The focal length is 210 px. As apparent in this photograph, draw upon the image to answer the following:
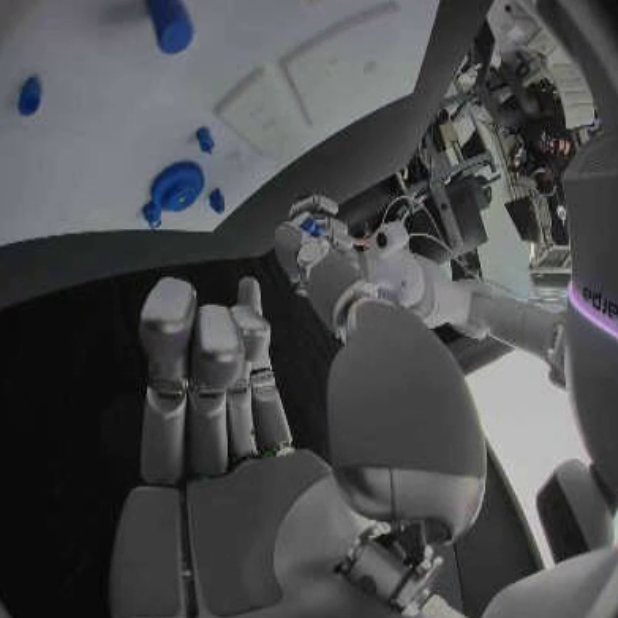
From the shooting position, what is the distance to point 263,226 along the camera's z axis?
0.55 m

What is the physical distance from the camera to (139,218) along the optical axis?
7.86 inches

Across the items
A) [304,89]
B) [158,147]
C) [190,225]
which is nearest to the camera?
[158,147]

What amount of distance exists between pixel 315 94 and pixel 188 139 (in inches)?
5.24

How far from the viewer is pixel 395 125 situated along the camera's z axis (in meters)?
0.33

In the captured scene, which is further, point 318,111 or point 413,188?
point 413,188

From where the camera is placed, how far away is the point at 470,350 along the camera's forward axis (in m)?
2.37

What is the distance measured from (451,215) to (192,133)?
4.556ft

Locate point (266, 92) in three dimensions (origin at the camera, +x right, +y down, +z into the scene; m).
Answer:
(-0.035, -0.155, 0.152)

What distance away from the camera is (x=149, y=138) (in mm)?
125

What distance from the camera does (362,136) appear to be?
1.096 feet

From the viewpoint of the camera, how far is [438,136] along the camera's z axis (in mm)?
1146

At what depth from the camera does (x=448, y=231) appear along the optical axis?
110.5 cm

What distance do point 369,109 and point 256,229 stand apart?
364 mm

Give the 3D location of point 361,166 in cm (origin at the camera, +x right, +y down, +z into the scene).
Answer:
(13.1, -28.2, 47.9)

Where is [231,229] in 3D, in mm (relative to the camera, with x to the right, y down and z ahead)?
(-168, -141, 438)

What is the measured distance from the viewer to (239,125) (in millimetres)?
172

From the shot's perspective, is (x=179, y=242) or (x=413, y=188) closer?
(x=179, y=242)

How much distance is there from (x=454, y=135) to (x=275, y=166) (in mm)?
1609

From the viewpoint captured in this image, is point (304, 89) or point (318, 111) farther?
point (318, 111)

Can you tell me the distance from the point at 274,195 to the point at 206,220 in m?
0.14

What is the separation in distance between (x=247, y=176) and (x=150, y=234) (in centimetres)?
15.6

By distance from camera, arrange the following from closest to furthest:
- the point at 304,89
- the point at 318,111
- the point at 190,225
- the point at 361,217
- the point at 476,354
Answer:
1. the point at 304,89
2. the point at 318,111
3. the point at 190,225
4. the point at 361,217
5. the point at 476,354
